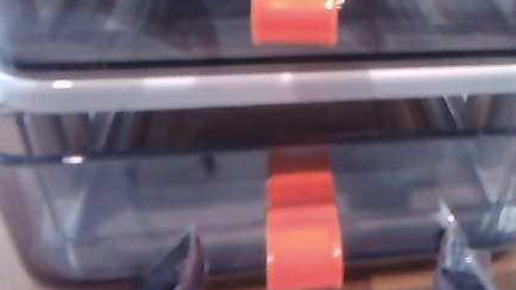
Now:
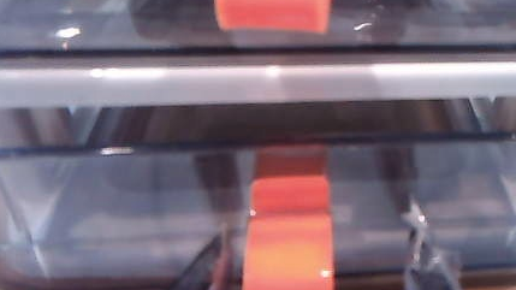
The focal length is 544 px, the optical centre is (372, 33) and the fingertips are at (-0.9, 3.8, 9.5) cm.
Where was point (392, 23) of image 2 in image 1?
[385, 35]
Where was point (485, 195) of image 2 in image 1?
[462, 185]
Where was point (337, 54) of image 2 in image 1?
[339, 62]
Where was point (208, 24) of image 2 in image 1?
[231, 39]
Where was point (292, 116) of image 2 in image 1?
[284, 117]
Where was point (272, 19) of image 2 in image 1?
[296, 35]
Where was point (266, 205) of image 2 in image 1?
[281, 198]
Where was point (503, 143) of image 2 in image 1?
[477, 139]
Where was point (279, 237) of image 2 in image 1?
[294, 225]
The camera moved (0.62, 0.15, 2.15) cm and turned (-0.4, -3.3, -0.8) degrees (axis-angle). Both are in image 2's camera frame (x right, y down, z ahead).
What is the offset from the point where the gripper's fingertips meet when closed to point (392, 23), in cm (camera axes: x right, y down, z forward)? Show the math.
Match in image 1: (385, 35)
Lens distortion: small
Corrected for the turn = (385, 35) rotated by (0.4, 3.3, 0.8) degrees = (416, 32)
Parallax in x = 416 − 392 = 24 px
Pixels from centre = 416 − 372 = 44 px
Depth = (focal length × move right − pixels from centre × move ahead) ÷ parallax = (544 × 0.62 − 44 × 2.15) ÷ 24 = (337.28 − 94.6) ÷ 24 = 242.68 ÷ 24 = 10.1 cm
Right of the camera = (x − centre x) × depth ÷ focal length = (392 − 372) × 10.1 ÷ 544 = 0.4 cm
Down from the camera = (y − centre y) × depth ÷ focal length = (23 − 33) × 10.1 ÷ 544 = -0.2 cm
From the fingertips = (right, down, depth) − fingertips = (0.4, -0.2, 10.1) − (-0.9, 3.8, 9.5) = (1.3, -4.0, 0.6) cm
Between the fingers? no
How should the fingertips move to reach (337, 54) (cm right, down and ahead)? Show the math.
Match in image 1: (339, 62)
Lens distortion: small
Corrected for the turn = (339, 62) rotated by (0.4, 3.3, 0.8) degrees = (370, 58)
Parallax in x = 370 − 337 = 33 px
Pixels from centre = 370 − 372 = -2 px
Depth = (focal length × move right − pixels from centre × move ahead) ÷ parallax = (544 × 0.62 − (-2) × 2.15) ÷ 33 = (337.28 − (-4.3)) ÷ 33 = 341.58 ÷ 33 = 10.4 cm
Right of the camera = (x − centre x) × depth ÷ focal length = (337 − 372) × 10.4 ÷ 544 = -0.7 cm
Down from the camera = (y − centre y) × depth ÷ focal length = (54 − 33) × 10.4 ÷ 544 = 0.4 cm
From the fingertips = (right, down, depth) − fingertips = (-0.7, 0.4, 10.4) − (-0.9, 3.8, 9.5) = (0.2, -3.4, 0.9) cm
Between the fingers? no
